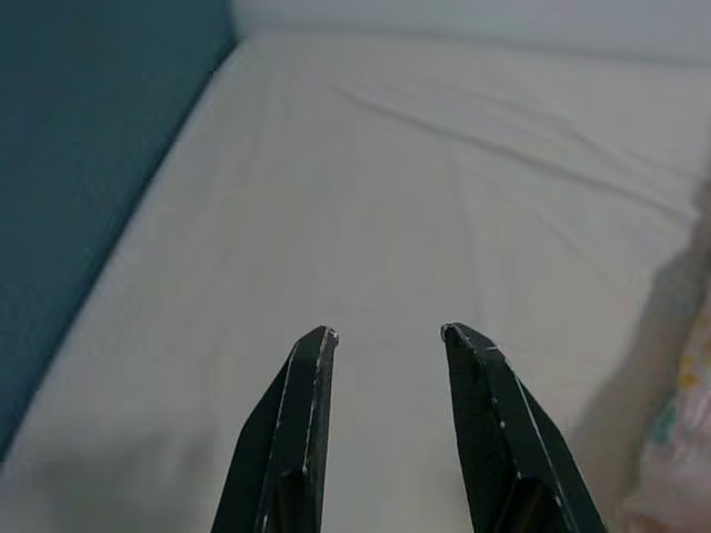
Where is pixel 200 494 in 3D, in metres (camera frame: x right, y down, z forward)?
(-0.118, 0.171, 0.337)

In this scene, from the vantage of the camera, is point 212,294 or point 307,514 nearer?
point 307,514

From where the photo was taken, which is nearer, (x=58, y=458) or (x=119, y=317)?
(x=58, y=458)

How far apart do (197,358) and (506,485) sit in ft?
1.23

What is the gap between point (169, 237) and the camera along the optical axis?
484mm

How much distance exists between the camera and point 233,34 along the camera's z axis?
81.8 centimetres

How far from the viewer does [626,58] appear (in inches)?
33.38

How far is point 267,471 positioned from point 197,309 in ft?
1.28

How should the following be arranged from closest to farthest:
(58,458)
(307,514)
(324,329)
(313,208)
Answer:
(307,514), (324,329), (58,458), (313,208)

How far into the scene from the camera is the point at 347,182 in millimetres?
545

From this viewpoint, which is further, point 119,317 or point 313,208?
point 313,208

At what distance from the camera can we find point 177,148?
58.0cm

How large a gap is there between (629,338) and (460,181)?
0.817 feet

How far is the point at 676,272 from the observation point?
0.46 m

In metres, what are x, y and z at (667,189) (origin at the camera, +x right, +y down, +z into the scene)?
(0.374, -0.091, 0.552)

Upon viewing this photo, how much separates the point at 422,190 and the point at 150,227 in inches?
12.10

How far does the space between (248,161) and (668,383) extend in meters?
0.49

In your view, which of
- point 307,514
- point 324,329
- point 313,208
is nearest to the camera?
point 307,514

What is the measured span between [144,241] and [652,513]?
481 mm

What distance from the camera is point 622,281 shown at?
1.491ft

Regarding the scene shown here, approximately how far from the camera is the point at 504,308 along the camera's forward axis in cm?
43.5

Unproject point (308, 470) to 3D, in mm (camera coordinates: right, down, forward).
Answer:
(-8, 31, 69)

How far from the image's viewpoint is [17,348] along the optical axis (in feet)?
1.28
